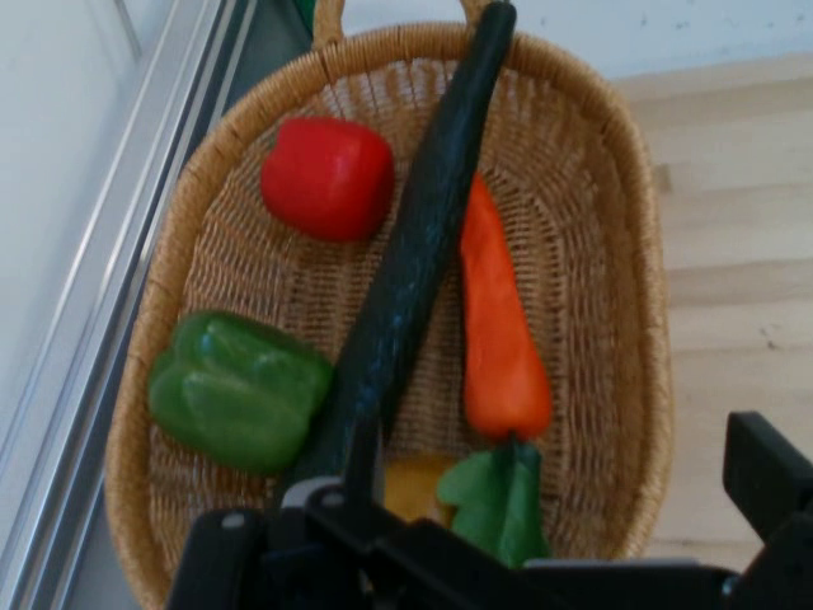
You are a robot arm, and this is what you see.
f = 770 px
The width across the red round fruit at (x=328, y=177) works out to 7.6 cm.
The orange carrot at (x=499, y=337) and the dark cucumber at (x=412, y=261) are 6.0 cm apart.
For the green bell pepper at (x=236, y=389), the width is 8.4 cm.
